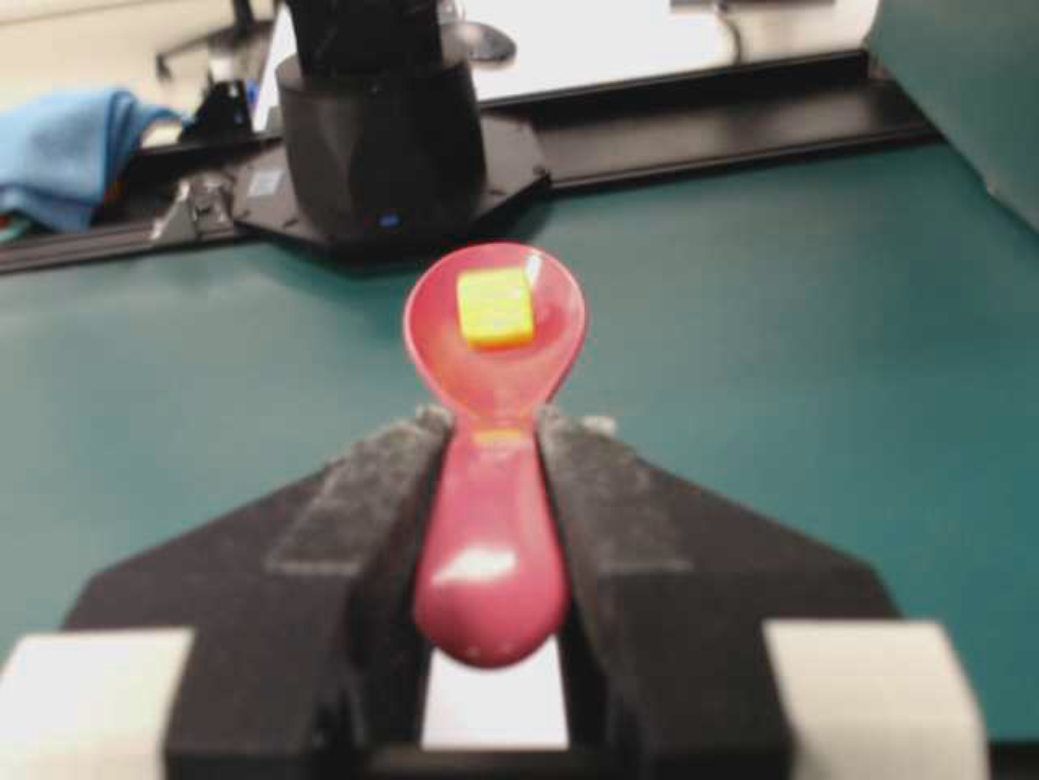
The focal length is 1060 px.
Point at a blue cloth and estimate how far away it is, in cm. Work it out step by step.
Location: (67, 145)
Edges: (90, 90), (90, 216)
Size in the image = 216 - 90 = 126 px
True size ≈ 8.8 cm
Distance from the camera = focal length × true size / size in the image = 1060 × 8.8 / 126 = 74.0 cm
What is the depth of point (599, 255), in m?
0.617
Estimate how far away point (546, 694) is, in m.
0.350
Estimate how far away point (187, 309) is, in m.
0.602
